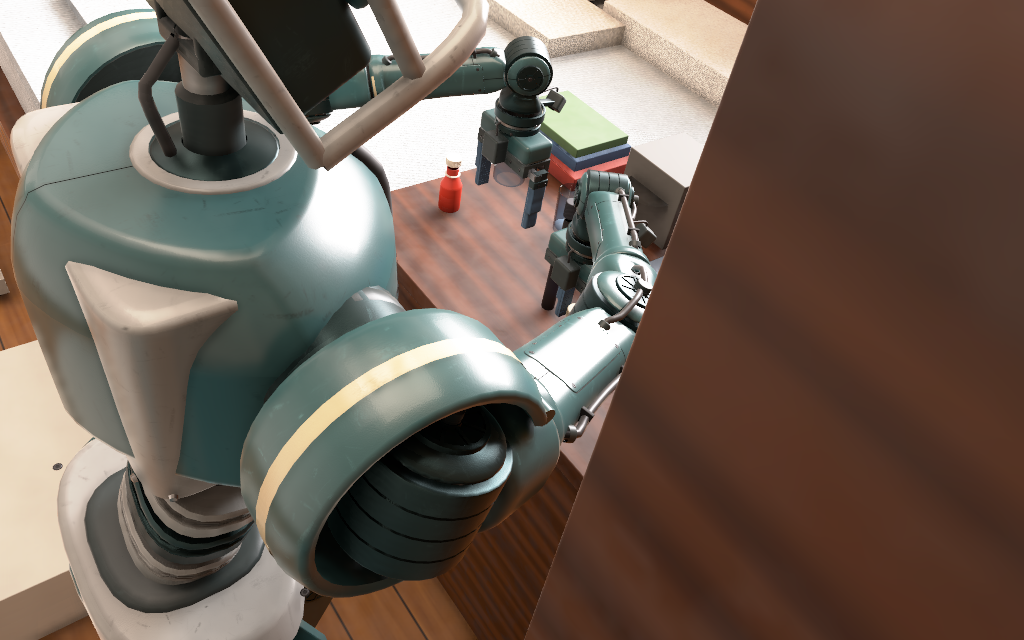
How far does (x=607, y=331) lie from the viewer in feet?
2.09

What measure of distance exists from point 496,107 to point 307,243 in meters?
0.63

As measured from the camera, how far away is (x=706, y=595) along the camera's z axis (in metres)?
0.23

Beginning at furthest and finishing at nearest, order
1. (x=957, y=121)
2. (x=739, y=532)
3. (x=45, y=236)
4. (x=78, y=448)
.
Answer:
(x=78, y=448) → (x=45, y=236) → (x=739, y=532) → (x=957, y=121)

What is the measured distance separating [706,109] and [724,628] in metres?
2.06

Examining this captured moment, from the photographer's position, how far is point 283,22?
43.0 centimetres

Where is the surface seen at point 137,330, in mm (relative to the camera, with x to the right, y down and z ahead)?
(-198, 6, 406)

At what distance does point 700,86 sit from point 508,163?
1.28 meters

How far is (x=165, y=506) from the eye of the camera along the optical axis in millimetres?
590

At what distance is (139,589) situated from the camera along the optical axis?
2.171ft

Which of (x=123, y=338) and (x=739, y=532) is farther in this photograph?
(x=123, y=338)

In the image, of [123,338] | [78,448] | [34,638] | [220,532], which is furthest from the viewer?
[78,448]

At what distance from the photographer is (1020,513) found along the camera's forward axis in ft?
0.47

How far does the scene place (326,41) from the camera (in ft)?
1.49

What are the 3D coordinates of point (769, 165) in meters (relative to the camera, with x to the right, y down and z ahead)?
(0.054, -0.033, 0.162)

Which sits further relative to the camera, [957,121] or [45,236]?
[45,236]

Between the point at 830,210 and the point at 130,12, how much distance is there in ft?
2.12

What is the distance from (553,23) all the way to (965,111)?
2.26 m

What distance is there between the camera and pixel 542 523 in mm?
1205

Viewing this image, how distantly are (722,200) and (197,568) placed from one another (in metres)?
0.63

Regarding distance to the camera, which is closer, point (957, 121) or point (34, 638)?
point (957, 121)

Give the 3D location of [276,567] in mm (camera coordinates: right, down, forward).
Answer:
(-216, 227, 706)

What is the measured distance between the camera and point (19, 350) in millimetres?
1758
